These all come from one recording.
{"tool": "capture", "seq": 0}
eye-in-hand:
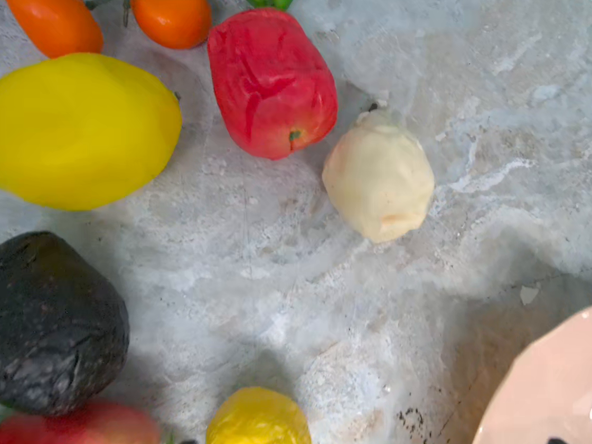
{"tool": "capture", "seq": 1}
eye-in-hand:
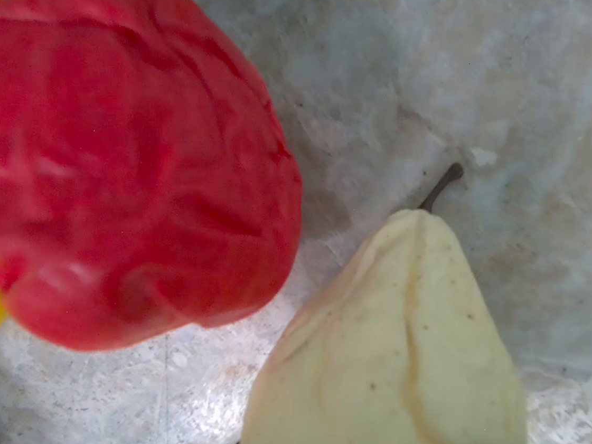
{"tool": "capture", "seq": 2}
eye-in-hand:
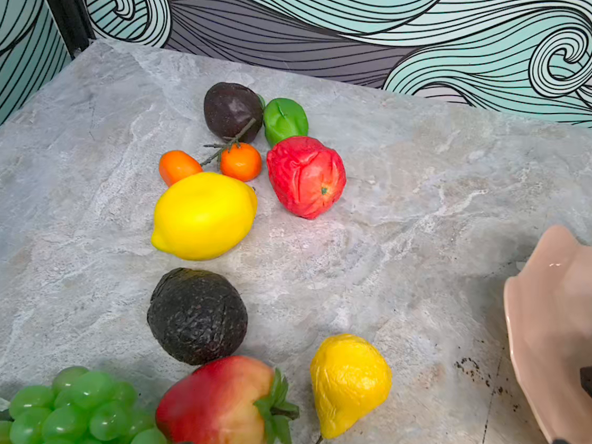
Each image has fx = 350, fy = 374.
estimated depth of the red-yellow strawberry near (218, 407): 20.5 cm
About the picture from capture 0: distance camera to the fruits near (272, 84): 19.7 cm
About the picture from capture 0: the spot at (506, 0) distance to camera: 31.4 cm
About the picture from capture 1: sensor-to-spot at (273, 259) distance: 7.8 cm
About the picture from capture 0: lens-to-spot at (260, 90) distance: 19.8 cm
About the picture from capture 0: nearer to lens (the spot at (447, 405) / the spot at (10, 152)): the spot at (10, 152)
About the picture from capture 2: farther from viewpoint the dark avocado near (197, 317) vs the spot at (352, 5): the spot at (352, 5)
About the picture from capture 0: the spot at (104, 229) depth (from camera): 23.3 cm
